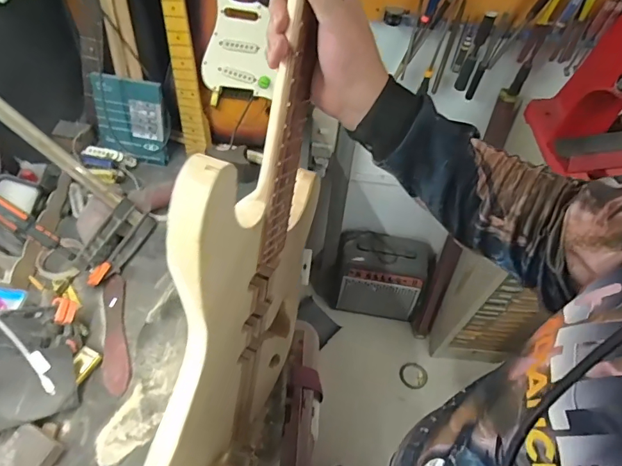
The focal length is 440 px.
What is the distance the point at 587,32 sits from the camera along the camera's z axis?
0.932 metres

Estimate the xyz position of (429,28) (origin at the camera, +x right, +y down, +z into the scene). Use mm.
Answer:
(254, -438, 942)

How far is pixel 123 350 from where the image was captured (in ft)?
2.490

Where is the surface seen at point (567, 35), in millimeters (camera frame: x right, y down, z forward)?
(549, -423, 941)

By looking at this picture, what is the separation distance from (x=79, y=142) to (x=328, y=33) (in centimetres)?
83.5

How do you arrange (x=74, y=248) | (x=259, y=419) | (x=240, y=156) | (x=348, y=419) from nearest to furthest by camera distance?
1. (x=259, y=419)
2. (x=74, y=248)
3. (x=240, y=156)
4. (x=348, y=419)

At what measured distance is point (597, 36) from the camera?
3.063 feet

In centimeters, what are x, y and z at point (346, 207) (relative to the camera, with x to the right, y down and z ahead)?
(12.3, -8.9, 150.8)

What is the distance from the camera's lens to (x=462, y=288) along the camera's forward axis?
137.4cm

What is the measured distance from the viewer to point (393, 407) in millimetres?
1511

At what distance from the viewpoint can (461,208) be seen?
42.9 cm

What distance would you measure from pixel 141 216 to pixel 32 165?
24.6 centimetres

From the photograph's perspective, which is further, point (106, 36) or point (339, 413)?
point (339, 413)

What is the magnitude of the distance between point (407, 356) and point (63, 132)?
128.1cm

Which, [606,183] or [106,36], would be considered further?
[106,36]

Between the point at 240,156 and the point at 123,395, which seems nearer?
the point at 123,395

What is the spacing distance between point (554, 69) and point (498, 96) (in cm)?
12.9

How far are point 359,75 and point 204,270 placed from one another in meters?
0.222

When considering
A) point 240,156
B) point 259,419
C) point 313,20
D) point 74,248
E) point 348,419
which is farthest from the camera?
point 348,419

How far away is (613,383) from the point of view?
0.242 meters

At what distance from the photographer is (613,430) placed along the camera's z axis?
0.768ft

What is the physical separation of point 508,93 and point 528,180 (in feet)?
2.538

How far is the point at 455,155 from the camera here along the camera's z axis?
41.1cm
